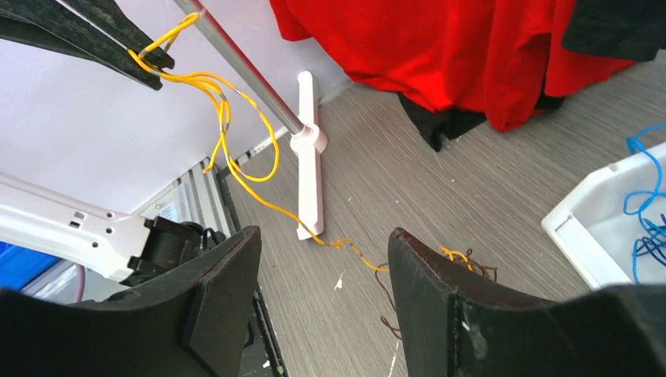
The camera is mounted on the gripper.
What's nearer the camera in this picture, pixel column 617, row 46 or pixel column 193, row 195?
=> pixel column 617, row 46
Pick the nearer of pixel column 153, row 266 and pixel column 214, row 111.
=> pixel column 153, row 266
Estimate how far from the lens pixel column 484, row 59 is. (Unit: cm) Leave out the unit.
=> 36.6
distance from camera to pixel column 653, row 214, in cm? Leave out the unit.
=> 30.1
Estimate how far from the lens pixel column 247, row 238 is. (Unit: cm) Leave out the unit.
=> 12.6
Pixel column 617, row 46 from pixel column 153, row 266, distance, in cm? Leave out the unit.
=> 43.0
